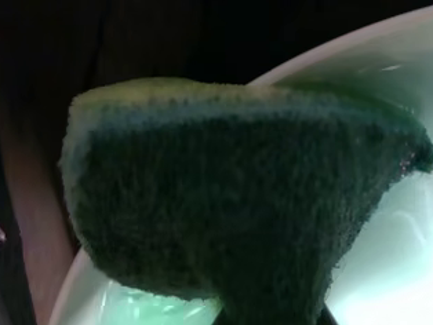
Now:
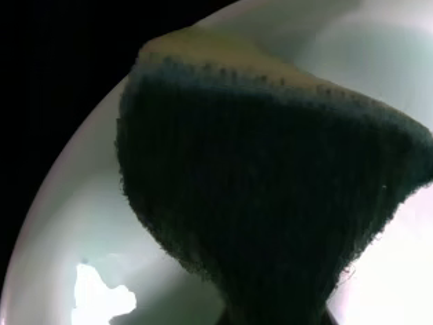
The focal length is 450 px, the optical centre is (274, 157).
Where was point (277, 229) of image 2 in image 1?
moved
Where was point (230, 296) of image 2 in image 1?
on the gripper
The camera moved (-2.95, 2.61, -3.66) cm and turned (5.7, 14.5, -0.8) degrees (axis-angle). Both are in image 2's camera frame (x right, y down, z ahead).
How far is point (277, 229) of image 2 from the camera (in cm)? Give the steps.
In image 1: it moved, so can't triangulate
Depth by eye ≈ 7.6 cm
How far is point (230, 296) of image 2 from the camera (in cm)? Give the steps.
In image 1: it moves with the camera, so can't triangulate
Depth by eye ≈ 7.6 cm
